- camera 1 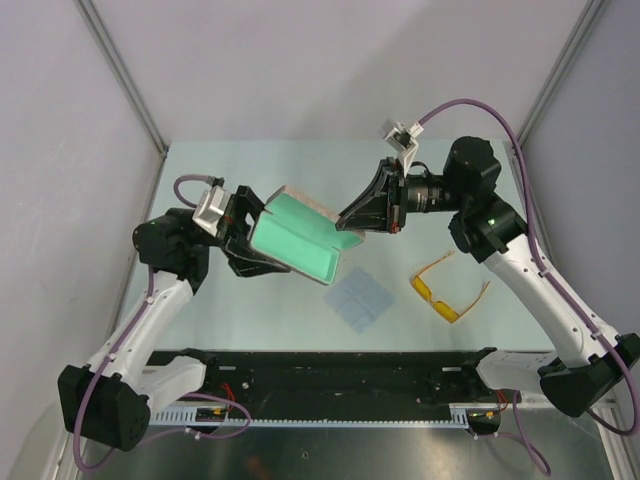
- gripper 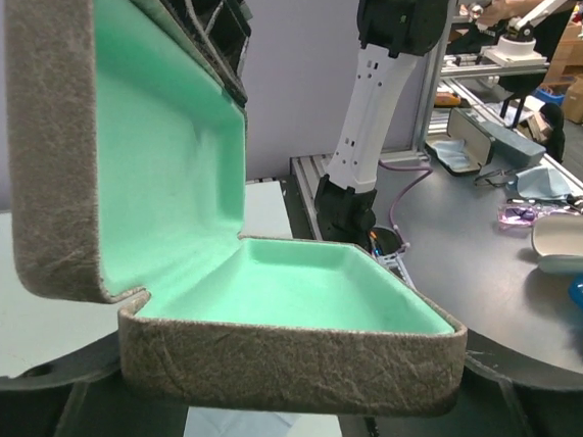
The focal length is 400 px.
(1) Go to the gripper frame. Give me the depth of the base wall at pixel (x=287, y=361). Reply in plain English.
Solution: From the look of it, the base wall at pixel (x=287, y=361) is 0.08 meters from the camera.
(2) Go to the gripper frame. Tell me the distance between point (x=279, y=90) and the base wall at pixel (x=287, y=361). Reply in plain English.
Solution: As the crow flies, point (x=279, y=90) to the base wall at pixel (x=287, y=361) is 0.80 meters.
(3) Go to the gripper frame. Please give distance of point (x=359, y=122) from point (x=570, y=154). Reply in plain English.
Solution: A straight line from point (x=359, y=122) to point (x=570, y=154) would be 2.55 meters long.
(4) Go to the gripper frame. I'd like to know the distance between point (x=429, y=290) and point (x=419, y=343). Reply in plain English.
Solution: Between point (x=429, y=290) and point (x=419, y=343), the distance is 0.59 meters.
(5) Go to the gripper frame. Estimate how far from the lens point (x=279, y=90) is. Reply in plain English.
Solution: The camera is separated from point (x=279, y=90) by 0.82 meters.
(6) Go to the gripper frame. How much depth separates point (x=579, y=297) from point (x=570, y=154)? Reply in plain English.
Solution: Along the depth axis, point (x=570, y=154) lies beyond point (x=579, y=297) by 1.86 meters.
